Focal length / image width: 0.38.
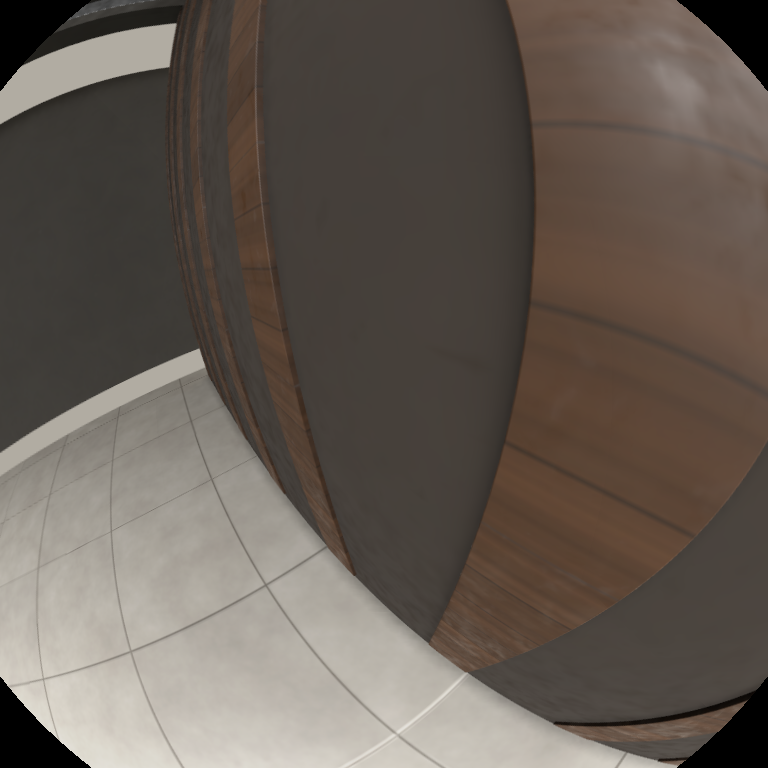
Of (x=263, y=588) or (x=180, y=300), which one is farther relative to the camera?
(x=180, y=300)

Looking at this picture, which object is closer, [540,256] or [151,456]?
[540,256]

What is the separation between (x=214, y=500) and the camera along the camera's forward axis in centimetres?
100.0

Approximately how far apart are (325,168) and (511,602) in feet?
1.353

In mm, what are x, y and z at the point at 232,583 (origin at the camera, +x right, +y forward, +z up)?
(-491, 698, -647)

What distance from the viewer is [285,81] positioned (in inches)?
6.42

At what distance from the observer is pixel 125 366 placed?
6.776ft

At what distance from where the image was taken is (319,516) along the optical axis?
0.641 metres

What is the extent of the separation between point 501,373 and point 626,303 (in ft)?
0.259

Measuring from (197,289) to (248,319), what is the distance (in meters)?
0.669

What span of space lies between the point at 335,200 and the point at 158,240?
2.949 metres

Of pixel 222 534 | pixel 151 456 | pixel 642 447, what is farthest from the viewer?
pixel 151 456

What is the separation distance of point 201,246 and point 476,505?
32.90 inches

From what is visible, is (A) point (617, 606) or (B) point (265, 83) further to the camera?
(B) point (265, 83)

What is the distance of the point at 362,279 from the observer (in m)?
0.206

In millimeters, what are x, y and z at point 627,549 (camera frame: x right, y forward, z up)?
(137, 103, -93)

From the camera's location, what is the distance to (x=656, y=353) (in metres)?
0.076

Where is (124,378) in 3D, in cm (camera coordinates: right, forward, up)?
(-258.6, 208.6, 5.5)

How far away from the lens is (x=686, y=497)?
0.073 meters

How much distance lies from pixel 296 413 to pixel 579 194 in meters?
0.420

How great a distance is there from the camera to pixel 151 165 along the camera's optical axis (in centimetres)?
151.6

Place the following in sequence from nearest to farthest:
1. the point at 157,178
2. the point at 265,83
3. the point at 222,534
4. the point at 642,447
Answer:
the point at 642,447 < the point at 265,83 < the point at 222,534 < the point at 157,178

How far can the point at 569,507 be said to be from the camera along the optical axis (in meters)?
0.130
